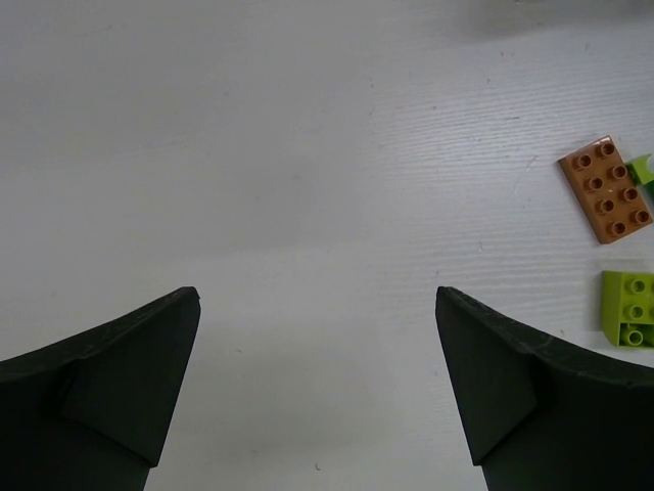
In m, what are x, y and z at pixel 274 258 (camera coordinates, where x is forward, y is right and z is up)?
(0.278, -0.039, -0.005)

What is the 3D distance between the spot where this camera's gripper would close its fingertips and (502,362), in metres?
0.074

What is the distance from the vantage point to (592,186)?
252 mm

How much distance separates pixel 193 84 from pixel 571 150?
0.261 meters

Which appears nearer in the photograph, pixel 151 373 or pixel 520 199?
pixel 151 373

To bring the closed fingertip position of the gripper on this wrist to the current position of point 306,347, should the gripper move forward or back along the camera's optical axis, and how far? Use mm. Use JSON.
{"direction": "forward", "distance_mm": 129}

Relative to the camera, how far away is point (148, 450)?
0.364ft

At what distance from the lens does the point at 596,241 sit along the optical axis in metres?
0.265

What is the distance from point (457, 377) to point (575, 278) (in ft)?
0.619

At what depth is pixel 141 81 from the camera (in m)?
0.279

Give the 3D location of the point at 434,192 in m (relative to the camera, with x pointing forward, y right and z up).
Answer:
(0.270, 0.071, 0.039)

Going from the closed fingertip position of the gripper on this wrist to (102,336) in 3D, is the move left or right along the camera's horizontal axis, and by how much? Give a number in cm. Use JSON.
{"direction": "left", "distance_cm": 5.0}

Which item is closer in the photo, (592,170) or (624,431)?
(624,431)

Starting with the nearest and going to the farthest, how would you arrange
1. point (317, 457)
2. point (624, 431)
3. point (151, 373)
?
point (624, 431) → point (151, 373) → point (317, 457)

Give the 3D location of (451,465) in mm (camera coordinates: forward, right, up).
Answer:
(275, 84, -149)

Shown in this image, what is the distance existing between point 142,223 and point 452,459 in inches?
10.72

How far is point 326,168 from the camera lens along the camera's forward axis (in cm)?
27.4

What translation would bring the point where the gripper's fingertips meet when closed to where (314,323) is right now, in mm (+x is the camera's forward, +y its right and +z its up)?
(128, -5, -34)

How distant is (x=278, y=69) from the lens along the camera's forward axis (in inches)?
10.78

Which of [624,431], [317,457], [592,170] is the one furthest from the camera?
[317,457]

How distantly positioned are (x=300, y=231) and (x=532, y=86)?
18.3cm

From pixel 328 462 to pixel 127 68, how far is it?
0.312 metres

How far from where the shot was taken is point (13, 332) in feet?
0.952

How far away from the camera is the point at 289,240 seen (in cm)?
27.7

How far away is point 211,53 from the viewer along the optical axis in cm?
27.6

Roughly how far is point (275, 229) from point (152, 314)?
6.55 inches

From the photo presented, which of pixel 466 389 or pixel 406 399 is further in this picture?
pixel 406 399
